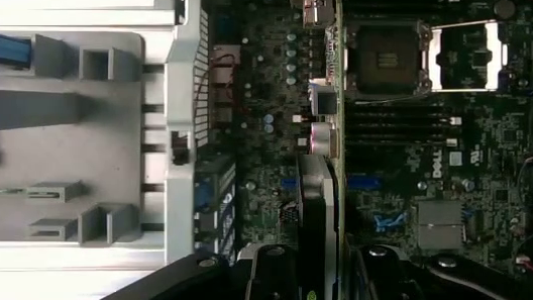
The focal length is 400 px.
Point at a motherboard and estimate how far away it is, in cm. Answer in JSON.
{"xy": [433, 41], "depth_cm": 37.4}
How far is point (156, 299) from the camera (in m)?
0.082
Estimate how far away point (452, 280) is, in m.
0.093
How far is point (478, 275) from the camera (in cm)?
9.4
